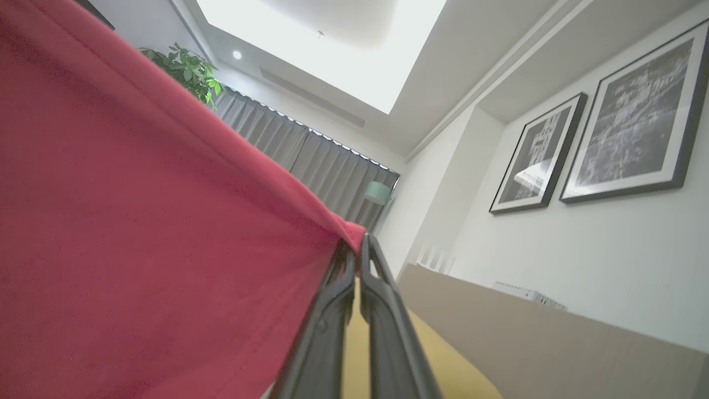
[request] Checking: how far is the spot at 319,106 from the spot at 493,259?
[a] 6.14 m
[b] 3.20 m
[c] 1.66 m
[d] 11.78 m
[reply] b
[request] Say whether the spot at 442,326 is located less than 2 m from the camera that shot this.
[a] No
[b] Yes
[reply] b
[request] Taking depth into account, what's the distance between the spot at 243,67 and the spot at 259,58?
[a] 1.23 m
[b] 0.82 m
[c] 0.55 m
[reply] c
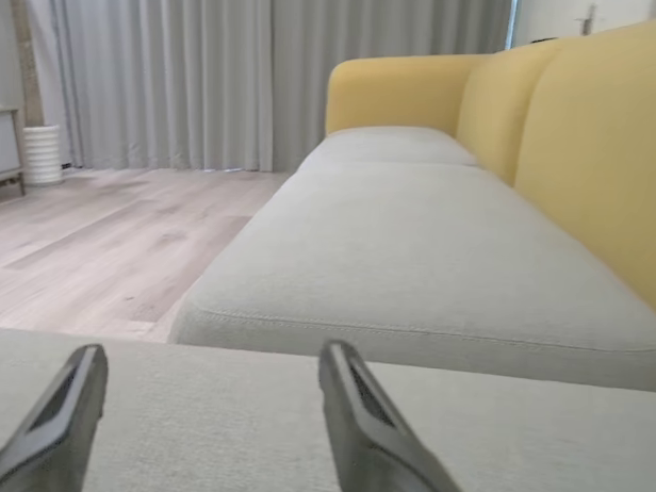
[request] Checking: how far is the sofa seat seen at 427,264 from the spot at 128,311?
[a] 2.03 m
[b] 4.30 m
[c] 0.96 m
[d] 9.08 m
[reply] c
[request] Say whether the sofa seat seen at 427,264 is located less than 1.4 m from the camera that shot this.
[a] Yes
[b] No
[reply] a
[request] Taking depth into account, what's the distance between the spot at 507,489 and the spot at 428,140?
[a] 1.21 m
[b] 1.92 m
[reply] b
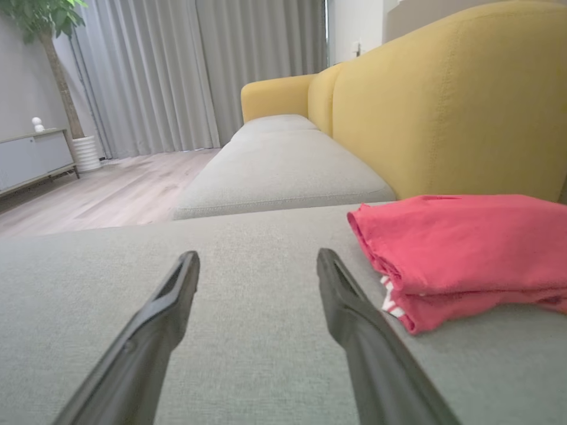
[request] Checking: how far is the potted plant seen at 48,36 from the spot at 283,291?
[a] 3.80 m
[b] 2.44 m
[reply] a
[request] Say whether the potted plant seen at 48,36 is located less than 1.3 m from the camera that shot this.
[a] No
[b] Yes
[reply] a
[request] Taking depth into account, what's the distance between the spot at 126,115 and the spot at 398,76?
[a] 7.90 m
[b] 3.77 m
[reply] b
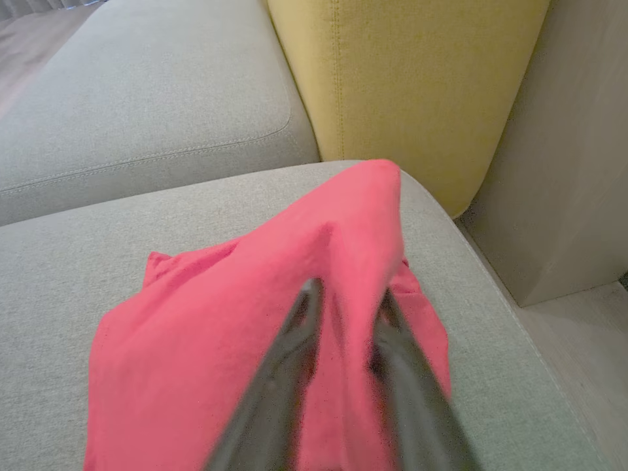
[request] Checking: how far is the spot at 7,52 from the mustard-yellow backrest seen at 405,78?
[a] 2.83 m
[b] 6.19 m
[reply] a
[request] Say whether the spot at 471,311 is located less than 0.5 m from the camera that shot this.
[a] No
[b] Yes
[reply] b
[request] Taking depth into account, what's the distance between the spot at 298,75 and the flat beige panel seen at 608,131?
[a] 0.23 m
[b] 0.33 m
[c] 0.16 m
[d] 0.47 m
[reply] d
